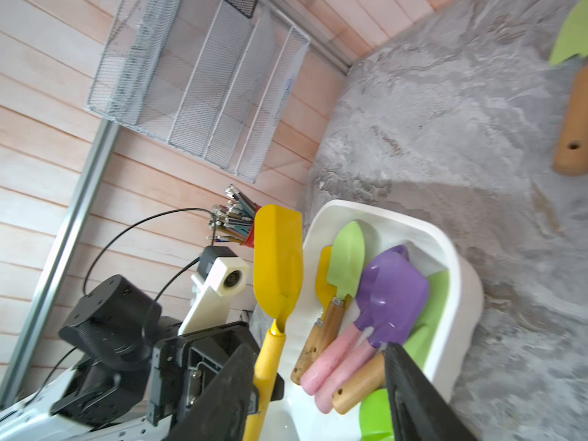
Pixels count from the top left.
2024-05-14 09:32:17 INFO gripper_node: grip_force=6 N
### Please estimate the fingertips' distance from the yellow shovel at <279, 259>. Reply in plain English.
10.3 cm away.

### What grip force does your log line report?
The log reports a grip force of 6 N.

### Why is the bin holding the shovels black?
It isn't black; it's white.

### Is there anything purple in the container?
Yes, there is.

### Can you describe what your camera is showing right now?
A tilted view shows a robot arm by a white bin of colourful toy shovels on a grey marbled surface, with a yellow shovel in front, wire racks and a pale plank wall behind.

